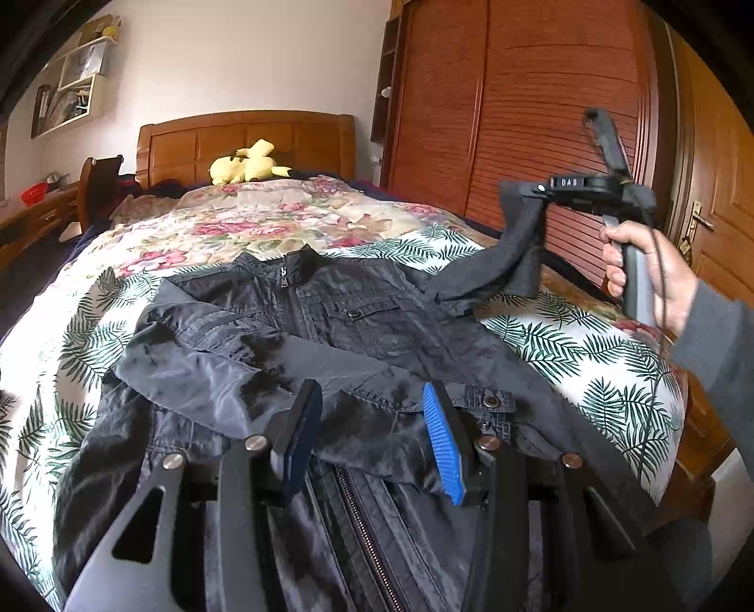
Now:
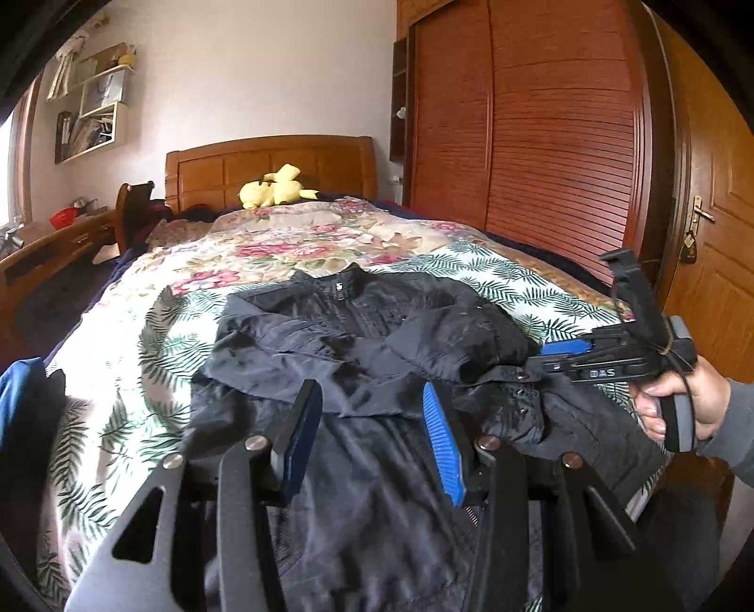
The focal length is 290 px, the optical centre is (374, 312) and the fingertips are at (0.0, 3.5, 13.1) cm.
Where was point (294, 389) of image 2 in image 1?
[203, 399]
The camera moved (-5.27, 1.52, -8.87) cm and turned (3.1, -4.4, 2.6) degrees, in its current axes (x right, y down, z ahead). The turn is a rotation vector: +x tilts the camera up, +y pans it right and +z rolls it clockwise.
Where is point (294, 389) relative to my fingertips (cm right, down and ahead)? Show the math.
Same point in image 1: (203, 399)
Lens distortion: too large to triangulate
Depth by eye ≈ 33.7 cm
Right of the camera ≈ -9.8 cm
Down from the camera ≈ 9.3 cm
From the fingertips = (right, down, depth) - fingertips = (-9.8, 9.3, 33.7) - (0.0, 3.5, 13.1) = (-9.8, 5.8, 20.6) cm
Is that point where the fingertips would close? no
